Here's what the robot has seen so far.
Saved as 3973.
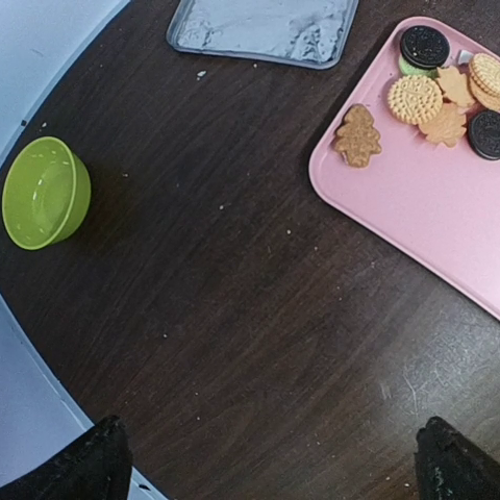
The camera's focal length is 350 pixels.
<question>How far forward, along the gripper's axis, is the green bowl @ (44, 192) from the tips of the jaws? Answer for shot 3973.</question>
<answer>around 266 millimetres</answer>
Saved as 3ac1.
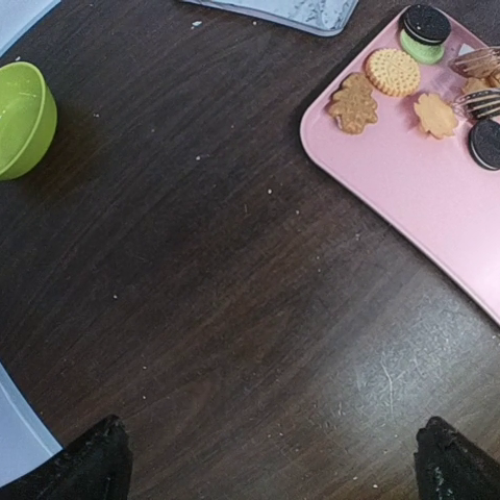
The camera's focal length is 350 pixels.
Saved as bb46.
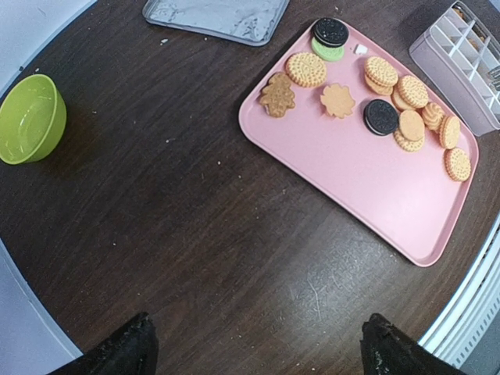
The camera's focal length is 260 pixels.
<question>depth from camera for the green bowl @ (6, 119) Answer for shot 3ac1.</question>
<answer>around 259 millimetres</answer>
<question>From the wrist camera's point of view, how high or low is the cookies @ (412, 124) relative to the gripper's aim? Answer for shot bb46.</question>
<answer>52 millimetres up</answer>
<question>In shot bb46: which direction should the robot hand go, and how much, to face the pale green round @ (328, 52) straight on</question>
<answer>86 millimetres right / 132 millimetres up</answer>
